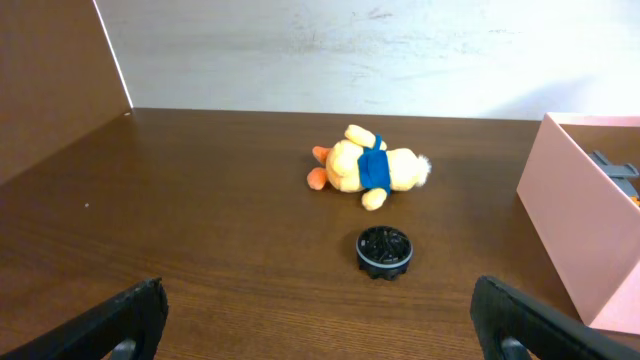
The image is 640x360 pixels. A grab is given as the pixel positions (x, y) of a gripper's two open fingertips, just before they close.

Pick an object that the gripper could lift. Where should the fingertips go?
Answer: [[345, 252], [422, 262]]

